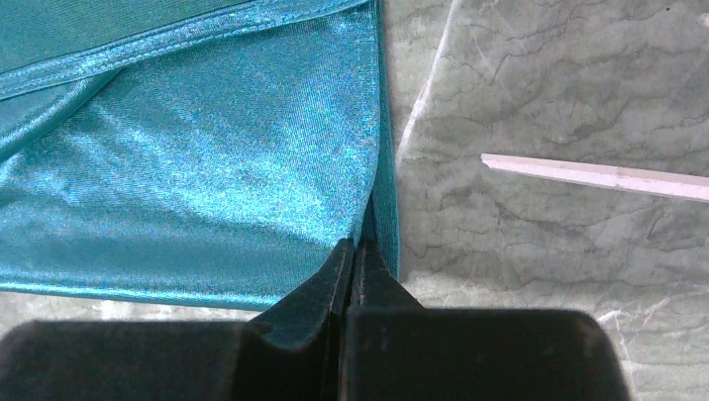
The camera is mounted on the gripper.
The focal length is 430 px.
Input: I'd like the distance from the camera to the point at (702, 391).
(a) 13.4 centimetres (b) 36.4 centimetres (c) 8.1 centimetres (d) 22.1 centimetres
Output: (a) 13.4 centimetres
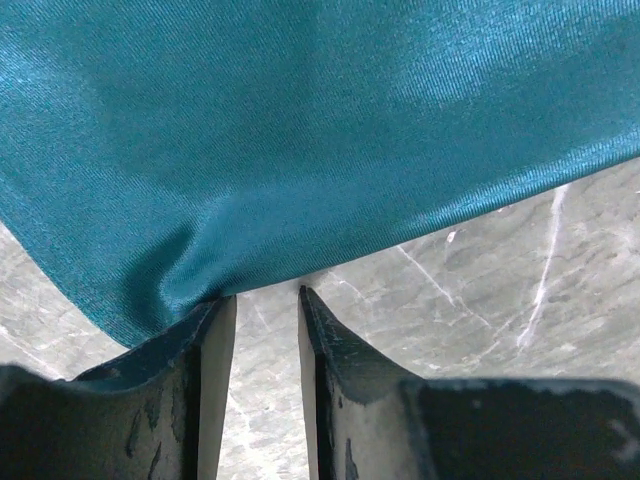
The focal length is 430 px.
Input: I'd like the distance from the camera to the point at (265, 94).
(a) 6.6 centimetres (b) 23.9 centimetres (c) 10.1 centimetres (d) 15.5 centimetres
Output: (c) 10.1 centimetres
